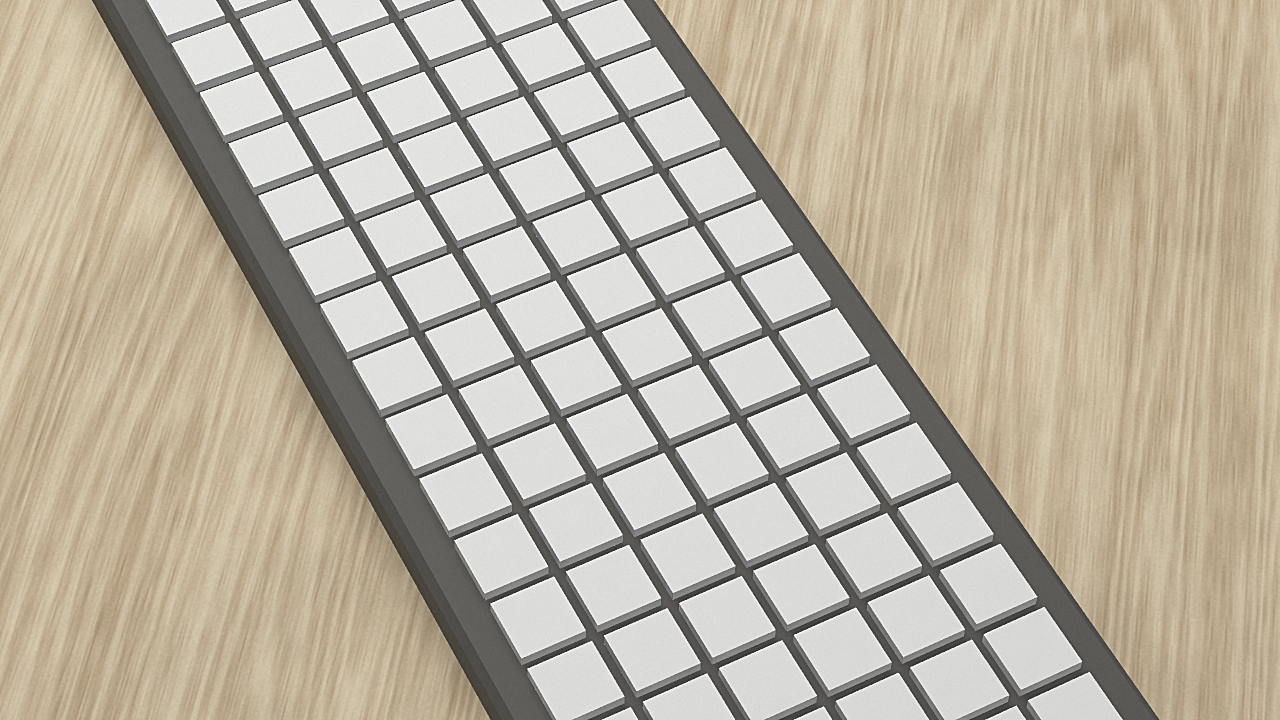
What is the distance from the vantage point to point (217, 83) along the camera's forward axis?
0.779m

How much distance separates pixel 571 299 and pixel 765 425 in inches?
2.39

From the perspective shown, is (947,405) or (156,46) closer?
(947,405)

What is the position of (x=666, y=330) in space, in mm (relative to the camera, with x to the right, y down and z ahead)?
(6, -7, 730)

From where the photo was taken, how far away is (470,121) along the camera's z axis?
0.769 meters

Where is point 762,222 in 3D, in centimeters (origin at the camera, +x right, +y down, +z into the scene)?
(3.0, -3.4, 75.1)

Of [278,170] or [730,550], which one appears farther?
[278,170]

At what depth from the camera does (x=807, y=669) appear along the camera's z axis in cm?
67.8

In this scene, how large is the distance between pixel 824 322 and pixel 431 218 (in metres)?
0.102

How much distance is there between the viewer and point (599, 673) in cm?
67.3

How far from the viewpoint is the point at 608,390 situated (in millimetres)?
720

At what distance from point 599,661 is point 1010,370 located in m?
0.138

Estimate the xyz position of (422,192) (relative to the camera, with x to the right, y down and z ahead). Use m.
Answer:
(-0.054, -0.042, 0.759)

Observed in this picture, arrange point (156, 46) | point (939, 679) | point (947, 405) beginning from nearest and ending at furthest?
point (939, 679) → point (947, 405) → point (156, 46)

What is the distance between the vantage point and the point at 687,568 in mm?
690

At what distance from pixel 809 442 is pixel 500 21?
15.3cm

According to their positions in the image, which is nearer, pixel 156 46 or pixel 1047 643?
pixel 1047 643

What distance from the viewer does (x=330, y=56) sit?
78.1 centimetres

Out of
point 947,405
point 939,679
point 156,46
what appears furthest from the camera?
point 156,46

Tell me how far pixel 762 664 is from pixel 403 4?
0.714 ft

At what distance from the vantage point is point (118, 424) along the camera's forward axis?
0.733m

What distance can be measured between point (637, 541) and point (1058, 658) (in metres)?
0.099

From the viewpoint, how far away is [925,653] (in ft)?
2.235
